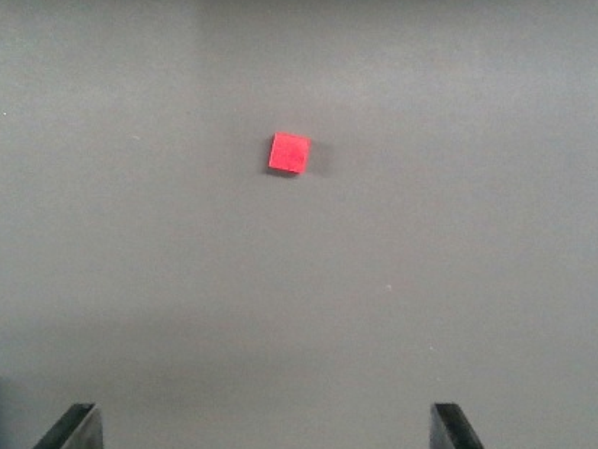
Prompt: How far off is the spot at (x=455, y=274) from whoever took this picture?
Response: 616 mm.

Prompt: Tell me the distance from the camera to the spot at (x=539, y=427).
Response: 640 mm.

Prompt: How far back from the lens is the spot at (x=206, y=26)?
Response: 580 mm.

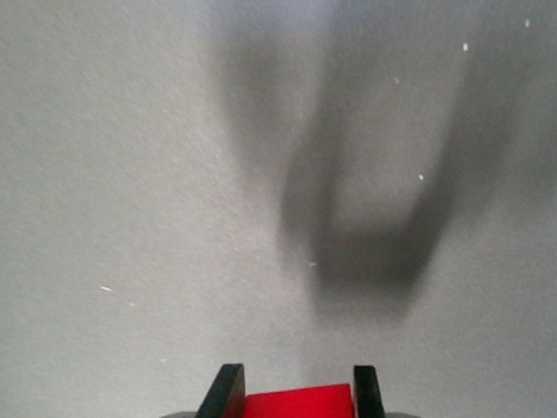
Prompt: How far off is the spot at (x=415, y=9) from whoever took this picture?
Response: 130 mm.

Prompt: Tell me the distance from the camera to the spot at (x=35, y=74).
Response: 154 mm.

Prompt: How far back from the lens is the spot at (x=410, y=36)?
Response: 133 mm.

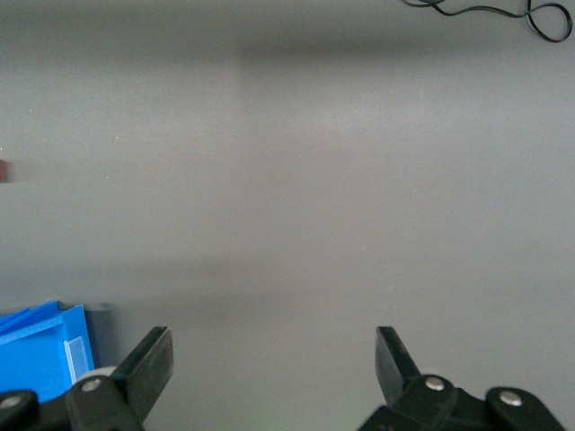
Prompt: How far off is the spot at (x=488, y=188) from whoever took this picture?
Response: 578 mm.

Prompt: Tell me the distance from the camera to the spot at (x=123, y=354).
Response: 635 mm.

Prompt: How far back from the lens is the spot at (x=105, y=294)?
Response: 620 mm.

